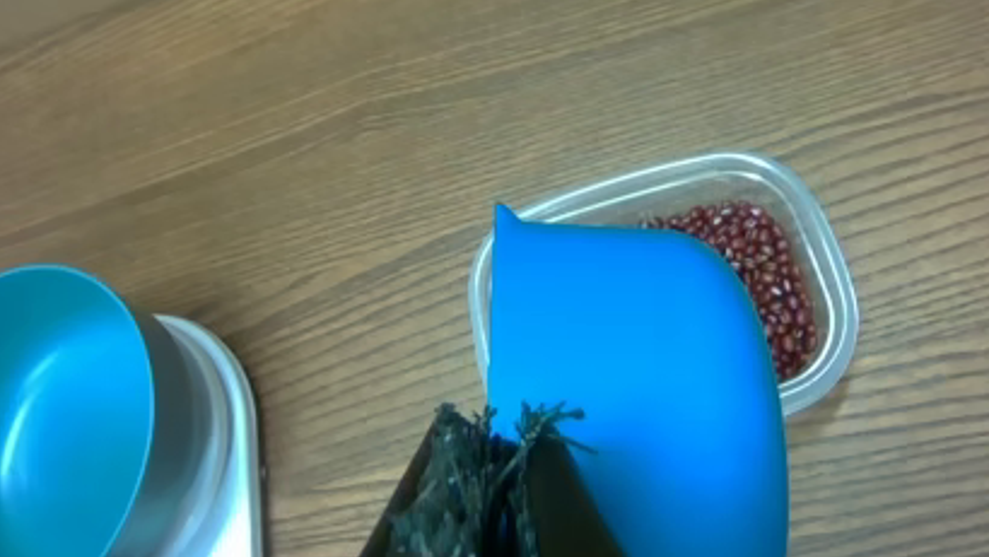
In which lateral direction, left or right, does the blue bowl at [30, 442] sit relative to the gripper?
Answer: Left, that's it.
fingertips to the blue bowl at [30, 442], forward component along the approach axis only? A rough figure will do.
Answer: Roughly 254 mm ahead of the tips.
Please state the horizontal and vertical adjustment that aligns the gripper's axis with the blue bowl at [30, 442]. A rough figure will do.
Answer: You'd move 269 mm left and 243 mm down.
